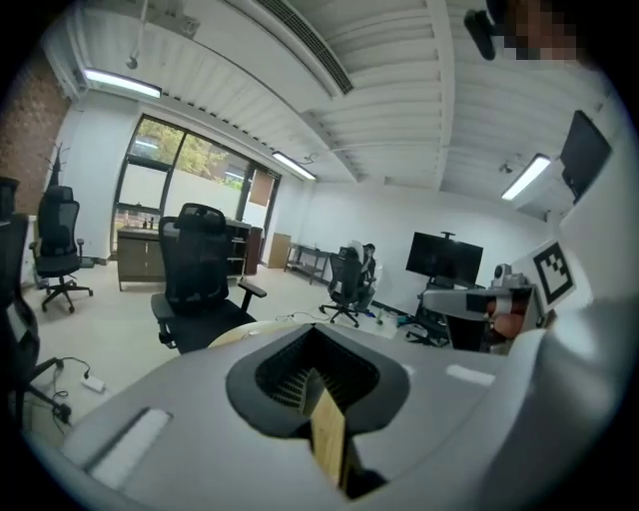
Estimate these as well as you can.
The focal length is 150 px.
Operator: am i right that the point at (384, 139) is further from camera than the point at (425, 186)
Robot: No.
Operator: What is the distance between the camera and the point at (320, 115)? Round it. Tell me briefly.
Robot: It's 1.8 m away.
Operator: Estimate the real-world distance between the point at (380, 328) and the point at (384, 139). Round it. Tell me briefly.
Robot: My estimate is 3.1 m.
